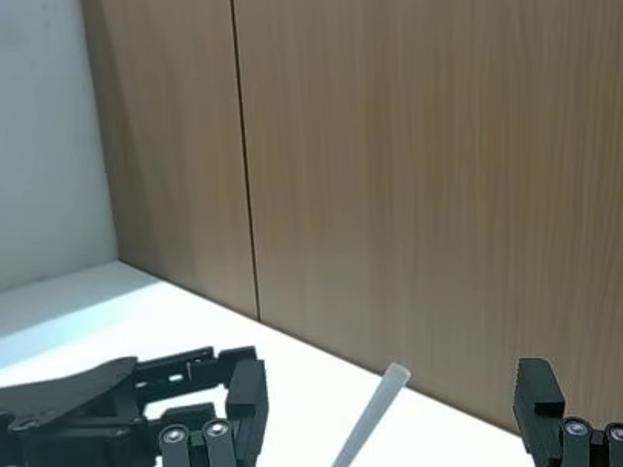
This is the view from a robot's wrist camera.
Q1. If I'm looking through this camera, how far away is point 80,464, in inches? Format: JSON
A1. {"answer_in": 9.4}

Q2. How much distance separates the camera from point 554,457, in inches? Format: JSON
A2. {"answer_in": 5.5}

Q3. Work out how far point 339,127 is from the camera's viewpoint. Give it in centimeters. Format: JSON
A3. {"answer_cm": 56.3}

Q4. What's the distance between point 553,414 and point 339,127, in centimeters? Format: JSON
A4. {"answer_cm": 44.0}

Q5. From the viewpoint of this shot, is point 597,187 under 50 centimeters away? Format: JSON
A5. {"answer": true}

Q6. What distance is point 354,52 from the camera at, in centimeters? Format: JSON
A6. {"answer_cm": 52.5}

